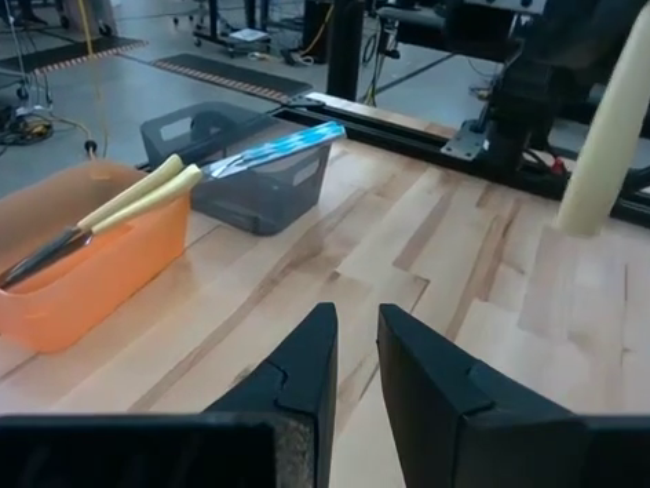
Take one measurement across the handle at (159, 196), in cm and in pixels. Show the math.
True size ≈ 10.4 cm
Opposite edges: (100, 234), (199, 171)
Size in pixels = √((199 − 100)² + (234 − 171)²) = 117 px
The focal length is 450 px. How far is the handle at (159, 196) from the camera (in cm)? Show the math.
Depth = focal length × true size / size in pixels = 450 × 10.4 / 117 = 40.0 cm
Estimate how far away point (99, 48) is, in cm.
443.7
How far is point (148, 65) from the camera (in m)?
4.149
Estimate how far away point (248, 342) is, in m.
0.362
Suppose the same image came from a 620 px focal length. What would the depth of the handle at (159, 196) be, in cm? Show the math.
Depth = focal length × true size / size in pixels = 620 × 10.4 / 117 = 55.1 cm
